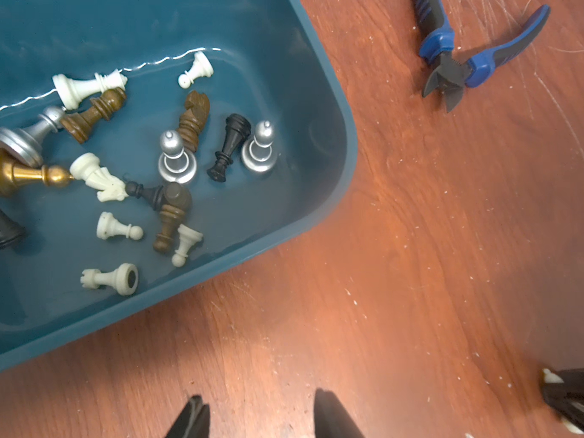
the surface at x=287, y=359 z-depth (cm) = 18.5
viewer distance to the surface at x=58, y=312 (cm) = 15.7
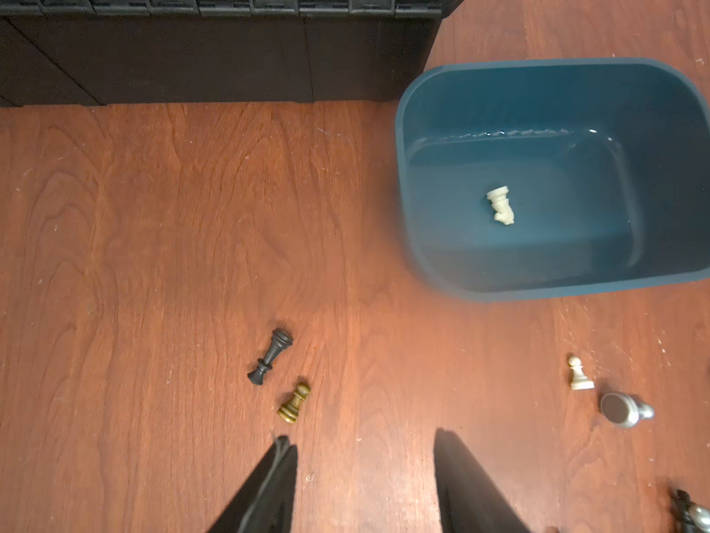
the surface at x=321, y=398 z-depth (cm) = 24.1
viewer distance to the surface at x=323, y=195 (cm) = 26.9
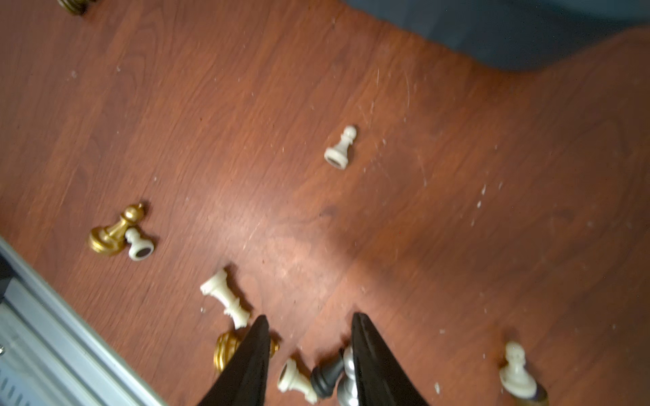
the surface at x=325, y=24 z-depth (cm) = 15.0
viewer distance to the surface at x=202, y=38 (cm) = 16.8
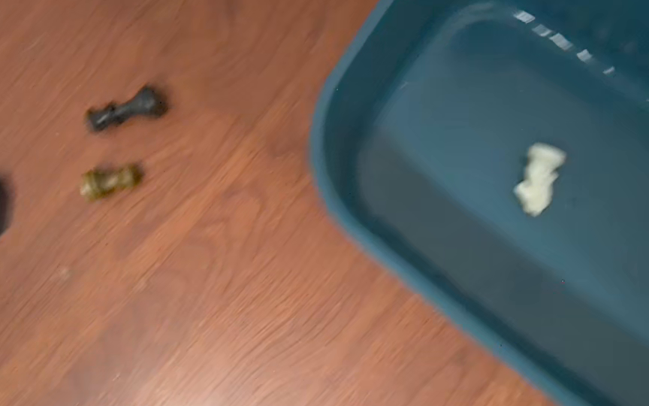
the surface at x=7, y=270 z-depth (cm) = 31.4
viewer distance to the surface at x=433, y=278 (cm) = 26.1
